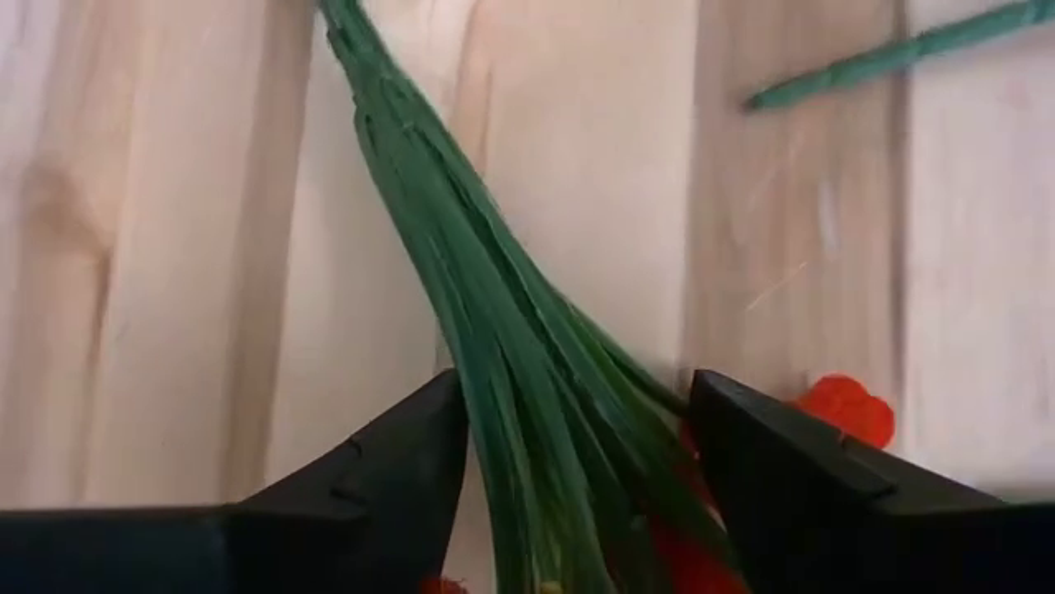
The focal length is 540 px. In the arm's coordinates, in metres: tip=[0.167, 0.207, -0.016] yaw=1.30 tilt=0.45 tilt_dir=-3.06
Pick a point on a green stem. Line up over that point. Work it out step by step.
Green stem: pixel (925, 47)
Spot straight below the gripper: (589, 387)
Gap right in the image ≈ 0.067 m
Gap up in the image ≈ 0.068 m
Image right, in the arm's axes = (cos(yaw), sin(yaw)) = (cos(1.30), sin(1.30)) = (0.267, 0.964)
Image up, in the arm's axes = (-sin(yaw), cos(yaw)) = (-0.964, 0.267)
Move = gap right × image right + gap up × image up = 0.067 × (0.267, 0.964) + 0.068 × (-0.964, 0.267) = (-0.048, 0.083) m
Target = tip + move = (0.167, 0.207) + (-0.048, 0.083) = (0.119, 0.290) m
Length of the move = √((-0.048)² + 0.083²) = 0.096 m
Lined up before the move (within 0.02 m)? 0.096 ≥ 0.02, so no
